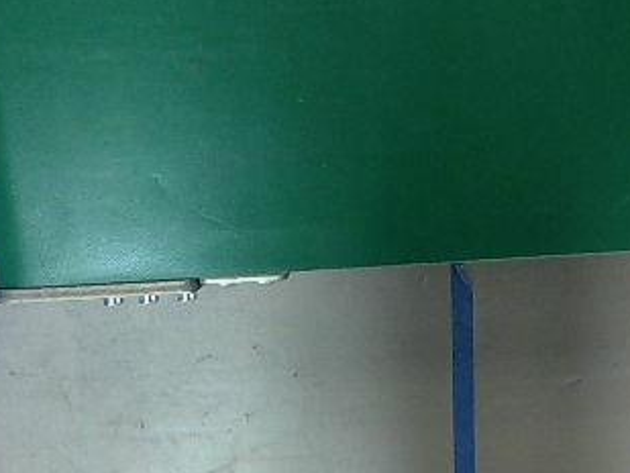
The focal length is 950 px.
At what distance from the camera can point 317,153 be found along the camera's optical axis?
35.7 centimetres

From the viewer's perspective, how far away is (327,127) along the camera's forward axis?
356 millimetres

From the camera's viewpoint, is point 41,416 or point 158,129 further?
point 41,416

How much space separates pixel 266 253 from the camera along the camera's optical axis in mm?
360

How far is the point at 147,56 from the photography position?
0.356 meters

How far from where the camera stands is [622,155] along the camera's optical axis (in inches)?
13.89

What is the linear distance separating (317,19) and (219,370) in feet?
0.557

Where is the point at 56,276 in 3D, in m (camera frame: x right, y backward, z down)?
(-0.098, -0.364, 0.015)

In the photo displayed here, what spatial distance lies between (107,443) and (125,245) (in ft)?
0.412

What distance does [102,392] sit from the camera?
43.9cm

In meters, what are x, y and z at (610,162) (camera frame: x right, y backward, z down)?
(0.111, -0.353, -0.028)

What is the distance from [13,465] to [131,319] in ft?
0.298

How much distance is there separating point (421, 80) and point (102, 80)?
116 millimetres

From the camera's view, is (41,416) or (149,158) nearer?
(149,158)

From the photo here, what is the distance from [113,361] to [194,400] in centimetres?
4.1

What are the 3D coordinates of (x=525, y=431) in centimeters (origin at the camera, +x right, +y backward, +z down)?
(9.9, -43.5, 9.2)

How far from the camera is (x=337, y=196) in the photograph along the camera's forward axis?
35.8 cm

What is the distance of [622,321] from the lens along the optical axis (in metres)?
0.428

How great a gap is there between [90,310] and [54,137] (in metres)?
0.104

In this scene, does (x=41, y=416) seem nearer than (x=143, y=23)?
No

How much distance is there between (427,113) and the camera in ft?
1.162
